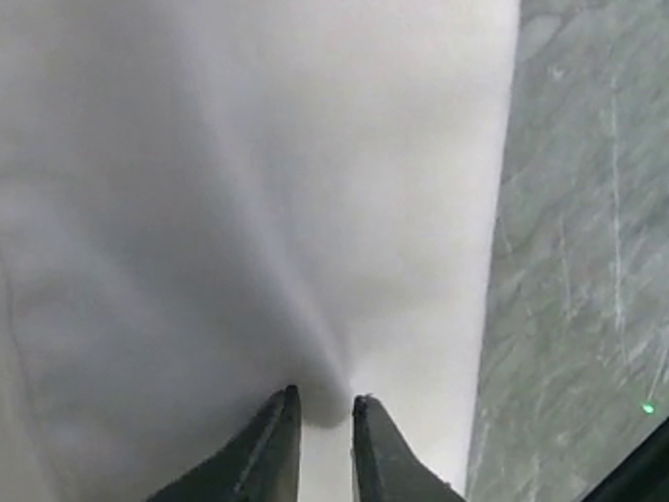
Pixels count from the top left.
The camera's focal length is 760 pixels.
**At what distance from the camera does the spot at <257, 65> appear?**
125mm

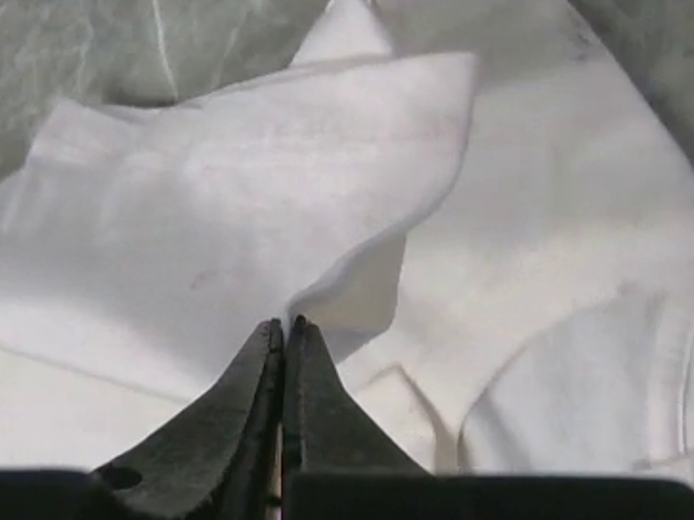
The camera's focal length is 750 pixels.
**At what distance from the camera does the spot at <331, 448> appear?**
85mm

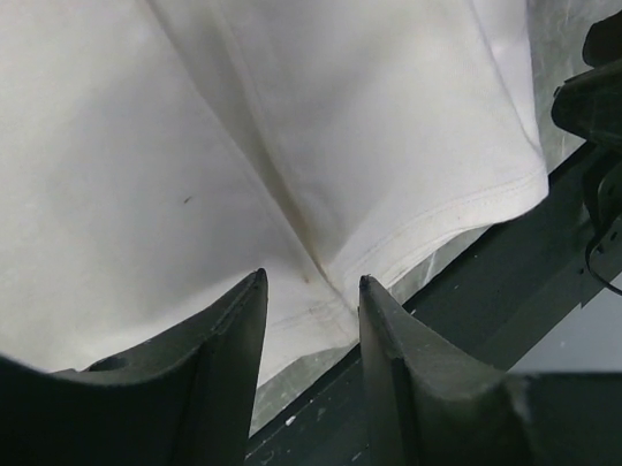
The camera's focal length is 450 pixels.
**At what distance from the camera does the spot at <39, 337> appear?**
143mm

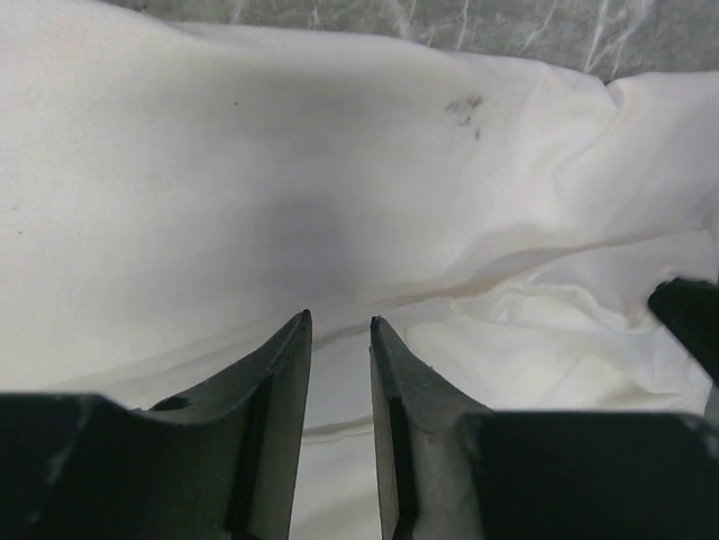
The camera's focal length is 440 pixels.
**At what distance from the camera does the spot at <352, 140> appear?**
168mm

